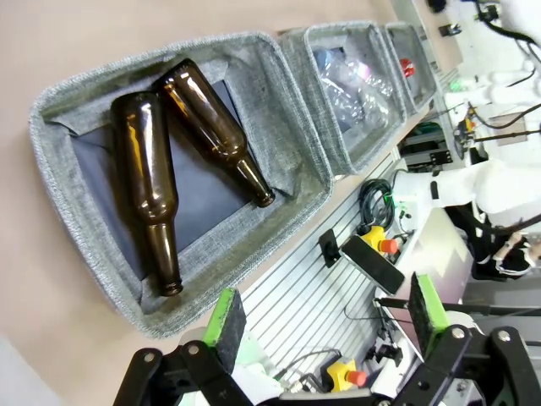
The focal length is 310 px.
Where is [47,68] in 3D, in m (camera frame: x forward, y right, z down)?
(0.231, -0.229, -0.142)

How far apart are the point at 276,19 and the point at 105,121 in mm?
350

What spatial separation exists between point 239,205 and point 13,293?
11.11 inches

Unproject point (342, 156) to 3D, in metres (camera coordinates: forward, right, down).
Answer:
(0.405, 0.098, -0.069)

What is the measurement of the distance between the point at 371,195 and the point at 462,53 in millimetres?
2038

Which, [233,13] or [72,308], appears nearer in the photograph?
[72,308]

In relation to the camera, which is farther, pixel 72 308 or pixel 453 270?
pixel 453 270

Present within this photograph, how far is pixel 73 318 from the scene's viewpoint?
0.810ft

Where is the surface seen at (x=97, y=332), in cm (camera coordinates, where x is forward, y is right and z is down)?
(26.2, -17.8, 12.9)

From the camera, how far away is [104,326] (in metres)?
0.268

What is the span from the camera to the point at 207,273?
326 mm

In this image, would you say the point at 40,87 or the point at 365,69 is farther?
the point at 365,69

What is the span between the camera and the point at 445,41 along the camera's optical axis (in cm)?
147.3

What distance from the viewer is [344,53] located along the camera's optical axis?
0.561 metres

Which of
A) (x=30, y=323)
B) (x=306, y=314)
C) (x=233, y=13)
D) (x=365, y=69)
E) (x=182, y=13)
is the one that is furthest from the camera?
(x=306, y=314)

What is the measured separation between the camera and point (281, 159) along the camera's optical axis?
0.401 metres

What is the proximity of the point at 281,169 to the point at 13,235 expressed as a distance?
328 mm

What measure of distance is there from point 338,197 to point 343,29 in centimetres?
30.0

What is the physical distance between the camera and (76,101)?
0.734ft

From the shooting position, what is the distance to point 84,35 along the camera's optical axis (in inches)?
10.03

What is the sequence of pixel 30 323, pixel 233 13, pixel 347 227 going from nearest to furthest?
1. pixel 30 323
2. pixel 233 13
3. pixel 347 227

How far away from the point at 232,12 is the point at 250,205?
29.2 centimetres

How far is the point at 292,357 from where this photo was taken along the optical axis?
63.6 centimetres
